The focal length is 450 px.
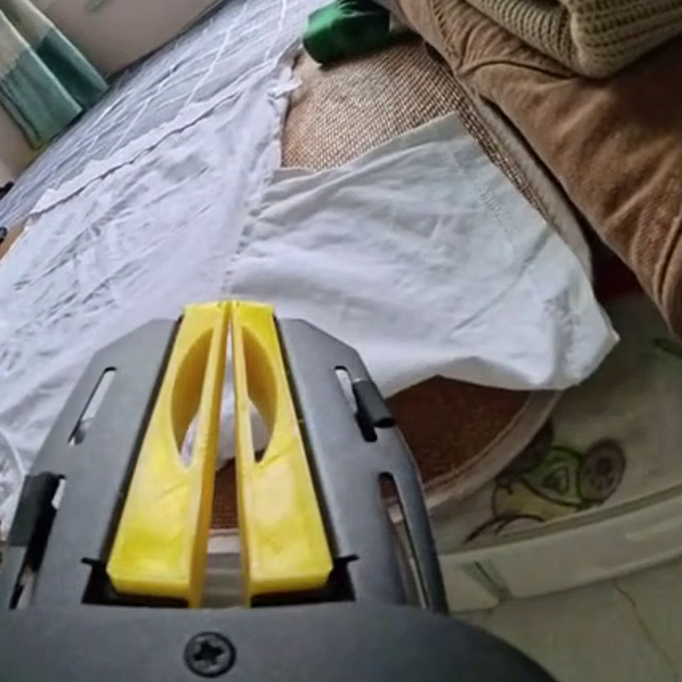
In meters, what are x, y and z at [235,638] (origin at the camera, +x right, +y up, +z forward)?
(-0.011, -0.037, 0.048)

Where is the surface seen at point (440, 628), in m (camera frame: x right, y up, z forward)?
(0.014, -0.037, 0.053)

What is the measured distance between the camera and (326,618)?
0.052 m

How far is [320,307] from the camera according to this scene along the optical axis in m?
0.318

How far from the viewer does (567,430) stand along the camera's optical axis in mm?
228

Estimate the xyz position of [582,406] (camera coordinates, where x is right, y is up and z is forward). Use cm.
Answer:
(13.1, -3.6, 22.9)

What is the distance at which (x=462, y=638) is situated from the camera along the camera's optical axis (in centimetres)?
5.2

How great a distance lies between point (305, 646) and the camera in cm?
4.9

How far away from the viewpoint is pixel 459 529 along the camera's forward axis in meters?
0.238

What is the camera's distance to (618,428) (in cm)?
21.8

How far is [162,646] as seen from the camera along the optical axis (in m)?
0.045

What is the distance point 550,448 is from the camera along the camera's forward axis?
9.01 inches
